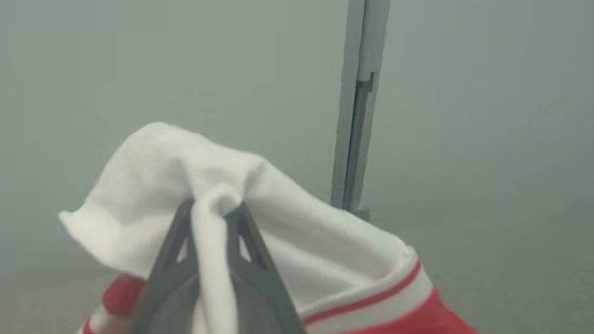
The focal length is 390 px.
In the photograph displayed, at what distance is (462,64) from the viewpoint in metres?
0.779

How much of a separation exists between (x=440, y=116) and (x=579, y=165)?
410 millimetres

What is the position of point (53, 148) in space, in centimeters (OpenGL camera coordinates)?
(-37.0, 3.0, -54.4)

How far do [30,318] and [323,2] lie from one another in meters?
0.584

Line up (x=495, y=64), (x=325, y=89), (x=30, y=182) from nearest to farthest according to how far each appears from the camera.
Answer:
(x=30, y=182) < (x=325, y=89) < (x=495, y=64)

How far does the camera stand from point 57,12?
1.595ft

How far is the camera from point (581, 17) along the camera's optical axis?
2.709ft

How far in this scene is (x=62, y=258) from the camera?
61.0 cm

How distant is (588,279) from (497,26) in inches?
19.55

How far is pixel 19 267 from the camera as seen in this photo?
58.4 centimetres

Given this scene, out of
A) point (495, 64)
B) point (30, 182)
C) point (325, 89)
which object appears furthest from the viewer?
point (495, 64)

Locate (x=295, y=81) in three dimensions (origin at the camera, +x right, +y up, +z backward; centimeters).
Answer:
(-0.4, 14.1, -66.6)

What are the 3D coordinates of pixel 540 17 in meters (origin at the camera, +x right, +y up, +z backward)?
(0.432, 0.270, -0.794)

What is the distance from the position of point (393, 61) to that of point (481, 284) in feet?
1.426

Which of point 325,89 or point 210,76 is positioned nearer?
point 210,76

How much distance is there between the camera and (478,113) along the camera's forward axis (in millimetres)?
837

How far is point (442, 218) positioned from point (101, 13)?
78.1 cm

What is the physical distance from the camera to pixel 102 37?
0.522m

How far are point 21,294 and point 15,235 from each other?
259mm

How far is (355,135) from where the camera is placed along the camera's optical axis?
765 mm

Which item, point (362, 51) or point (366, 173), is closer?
point (362, 51)

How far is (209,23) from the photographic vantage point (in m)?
0.576

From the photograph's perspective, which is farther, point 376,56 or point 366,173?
point 366,173
